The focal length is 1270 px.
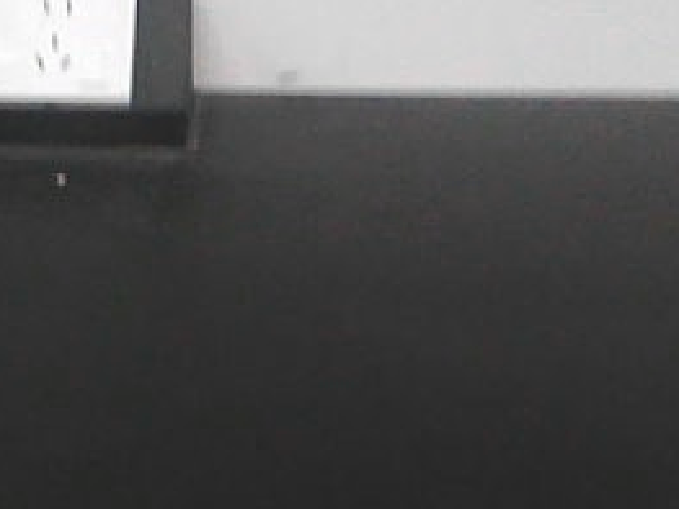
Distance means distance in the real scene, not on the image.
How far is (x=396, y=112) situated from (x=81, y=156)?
0.622 ft

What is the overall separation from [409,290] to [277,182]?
123mm

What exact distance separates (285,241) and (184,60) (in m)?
0.152

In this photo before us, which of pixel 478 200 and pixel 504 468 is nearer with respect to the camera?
pixel 504 468

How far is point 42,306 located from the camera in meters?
0.540

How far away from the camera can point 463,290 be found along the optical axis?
0.575m

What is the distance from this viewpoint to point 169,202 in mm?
632

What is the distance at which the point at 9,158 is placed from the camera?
665mm

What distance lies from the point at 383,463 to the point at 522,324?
12.0 centimetres

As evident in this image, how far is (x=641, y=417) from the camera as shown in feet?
1.634

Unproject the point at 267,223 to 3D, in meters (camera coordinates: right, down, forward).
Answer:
(-0.035, -0.015, 0.620)

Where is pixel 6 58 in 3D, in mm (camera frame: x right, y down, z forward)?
(-181, -107, 684)

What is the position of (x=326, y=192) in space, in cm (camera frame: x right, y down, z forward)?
(-0.7, -3.2, 65.5)

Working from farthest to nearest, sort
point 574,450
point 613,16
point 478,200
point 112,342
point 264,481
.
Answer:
point 613,16 > point 478,200 > point 112,342 > point 574,450 > point 264,481

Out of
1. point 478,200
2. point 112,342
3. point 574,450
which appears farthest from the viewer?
point 478,200

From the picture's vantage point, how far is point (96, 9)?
70.9 cm

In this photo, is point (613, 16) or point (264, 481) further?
point (613, 16)

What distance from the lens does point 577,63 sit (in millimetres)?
788

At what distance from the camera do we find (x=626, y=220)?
25.41 inches

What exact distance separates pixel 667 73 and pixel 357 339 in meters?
0.351

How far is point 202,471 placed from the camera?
1.473 feet

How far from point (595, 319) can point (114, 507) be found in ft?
0.772

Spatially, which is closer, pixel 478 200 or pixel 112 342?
pixel 112 342
